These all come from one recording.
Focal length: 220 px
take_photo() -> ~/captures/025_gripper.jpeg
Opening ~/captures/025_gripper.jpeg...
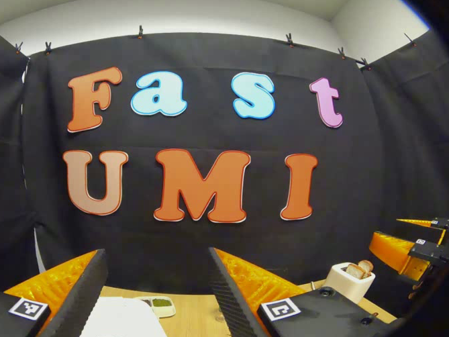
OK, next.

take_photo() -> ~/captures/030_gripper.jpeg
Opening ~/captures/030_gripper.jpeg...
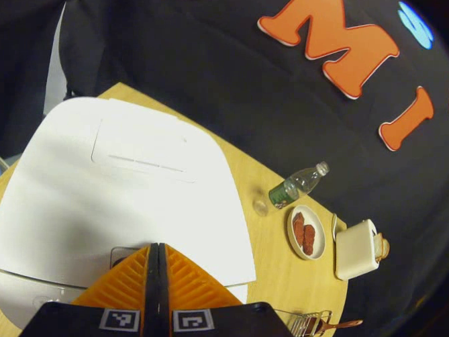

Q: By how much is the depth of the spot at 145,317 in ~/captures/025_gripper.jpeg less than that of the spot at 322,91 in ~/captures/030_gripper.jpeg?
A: 121 millimeters
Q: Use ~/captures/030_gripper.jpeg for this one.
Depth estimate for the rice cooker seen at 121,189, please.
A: 182 millimeters
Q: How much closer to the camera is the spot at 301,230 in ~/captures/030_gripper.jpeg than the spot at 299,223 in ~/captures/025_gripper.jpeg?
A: 193 millimeters
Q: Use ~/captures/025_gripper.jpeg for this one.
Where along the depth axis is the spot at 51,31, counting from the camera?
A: 792 millimeters
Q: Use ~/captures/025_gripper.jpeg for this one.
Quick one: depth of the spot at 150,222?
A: 782 millimeters
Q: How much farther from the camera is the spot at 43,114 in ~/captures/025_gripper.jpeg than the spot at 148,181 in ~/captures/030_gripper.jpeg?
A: 553 millimeters
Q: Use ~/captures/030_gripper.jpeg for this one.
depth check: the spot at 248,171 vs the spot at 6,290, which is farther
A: the spot at 248,171
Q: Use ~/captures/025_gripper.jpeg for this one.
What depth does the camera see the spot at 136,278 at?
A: 771 millimeters
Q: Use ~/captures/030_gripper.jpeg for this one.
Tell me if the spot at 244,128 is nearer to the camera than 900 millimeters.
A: yes
